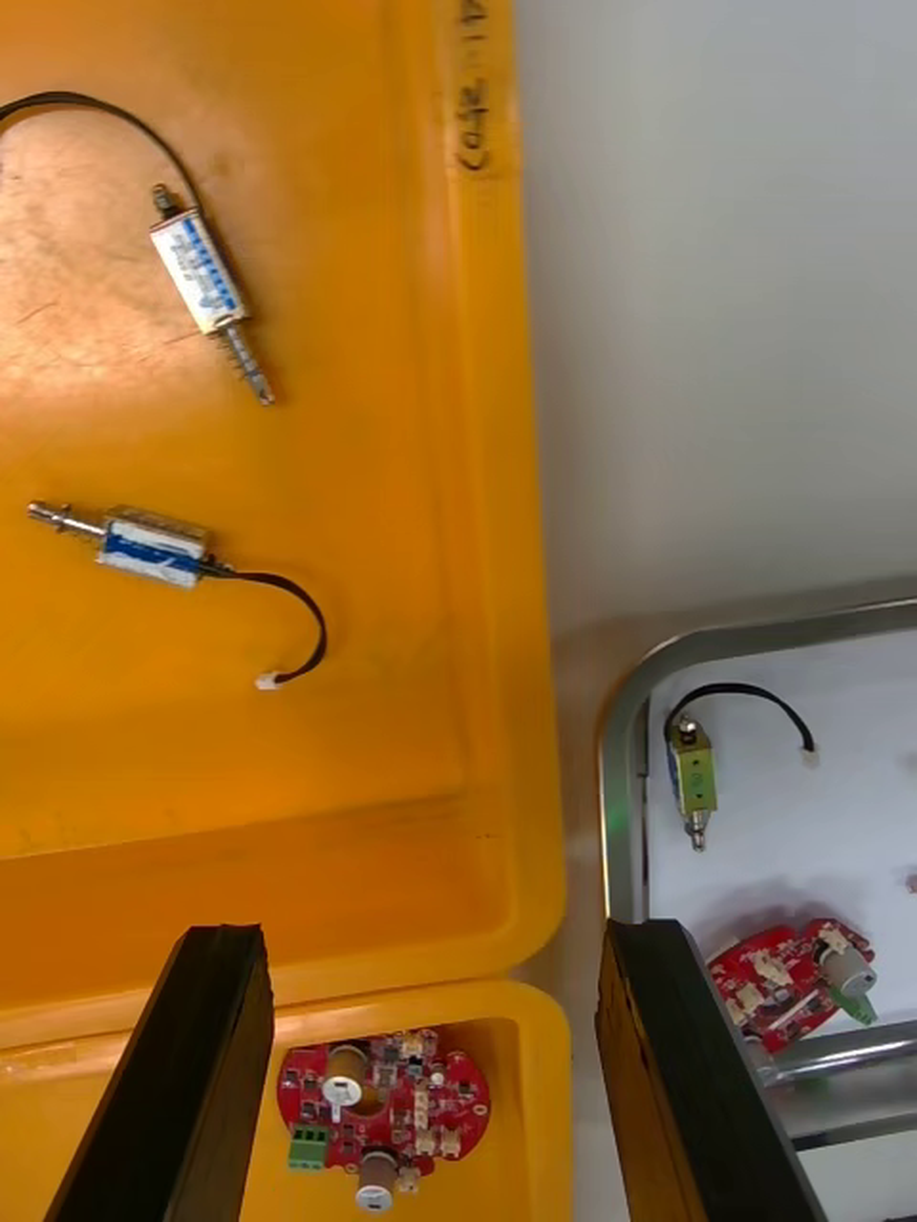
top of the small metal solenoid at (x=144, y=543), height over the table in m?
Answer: 0.018 m.
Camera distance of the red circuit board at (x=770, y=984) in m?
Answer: 0.312 m.
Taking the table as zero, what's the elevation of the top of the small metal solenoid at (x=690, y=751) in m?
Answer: 0.016 m.
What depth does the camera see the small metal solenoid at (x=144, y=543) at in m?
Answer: 0.224 m.
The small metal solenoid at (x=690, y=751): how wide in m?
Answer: 0.014 m.
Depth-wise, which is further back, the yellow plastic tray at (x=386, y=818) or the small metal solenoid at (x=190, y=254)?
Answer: The yellow plastic tray.
